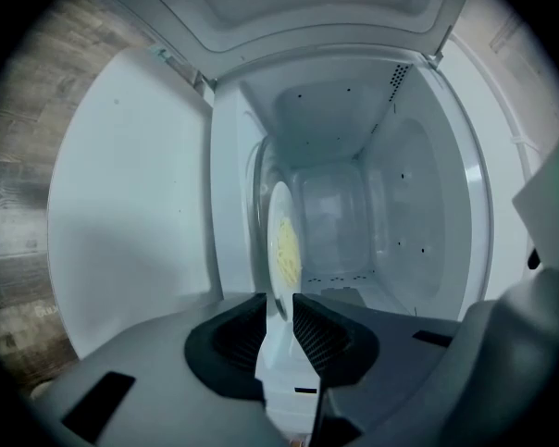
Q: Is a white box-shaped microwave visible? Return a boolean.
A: true
